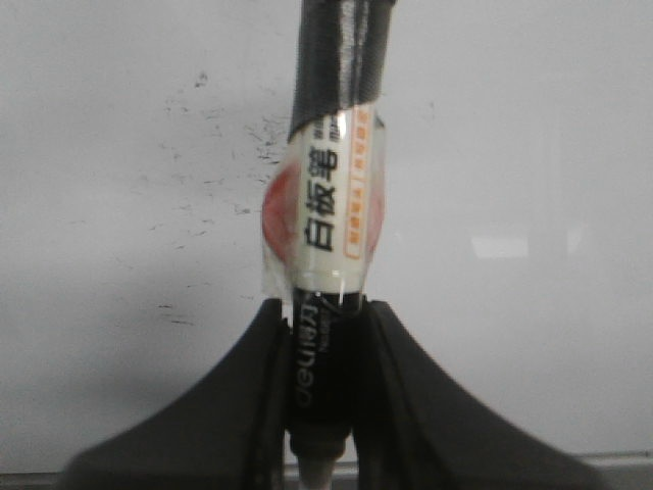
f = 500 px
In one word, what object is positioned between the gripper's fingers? Marker
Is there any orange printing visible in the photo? Yes, there is.
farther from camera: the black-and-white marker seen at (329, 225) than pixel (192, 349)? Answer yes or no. No
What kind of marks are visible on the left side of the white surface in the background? Small dark smudges and specks
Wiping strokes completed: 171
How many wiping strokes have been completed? A total of 171 wiping strokes have been completed.
